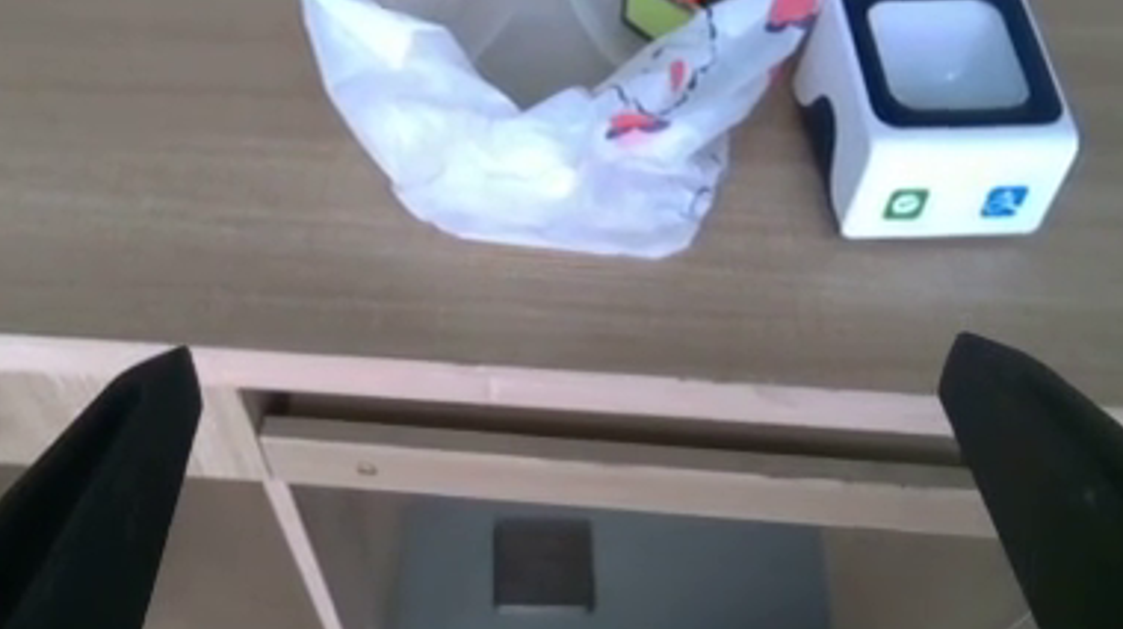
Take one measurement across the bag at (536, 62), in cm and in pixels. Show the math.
Actual size: about 21.4 cm
Endpoints: (317, 62), (781, 62)
Apparent size = 781 - 317 = 464 px
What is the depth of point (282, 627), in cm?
94.2
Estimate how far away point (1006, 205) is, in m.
0.43
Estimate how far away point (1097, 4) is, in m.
0.55
